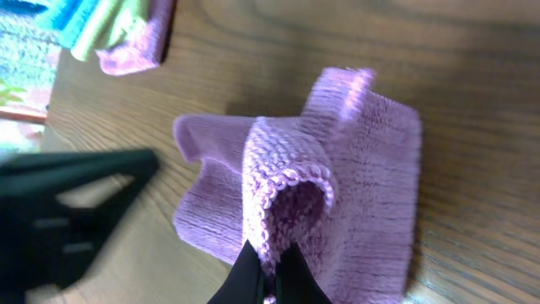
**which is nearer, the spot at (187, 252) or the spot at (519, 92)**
spot at (519, 92)

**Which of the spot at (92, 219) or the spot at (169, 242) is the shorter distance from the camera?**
spot at (92, 219)

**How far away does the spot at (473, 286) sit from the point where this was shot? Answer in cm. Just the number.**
13.5

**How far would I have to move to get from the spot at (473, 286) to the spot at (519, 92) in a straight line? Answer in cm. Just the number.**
9.8

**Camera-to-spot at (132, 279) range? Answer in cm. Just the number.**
33.2

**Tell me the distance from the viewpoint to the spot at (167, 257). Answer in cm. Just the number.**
29.3

